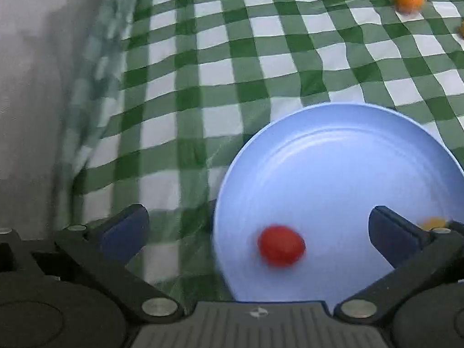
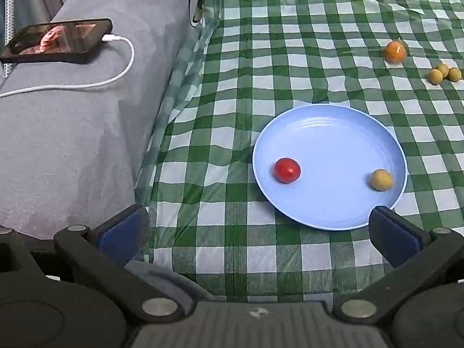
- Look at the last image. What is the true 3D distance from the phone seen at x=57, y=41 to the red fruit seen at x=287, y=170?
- The distance is about 32.3 centimeters.
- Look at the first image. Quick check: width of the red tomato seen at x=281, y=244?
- 3.3 centimeters or so.
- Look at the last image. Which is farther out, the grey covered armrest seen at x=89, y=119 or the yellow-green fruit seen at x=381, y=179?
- Looks like the yellow-green fruit.
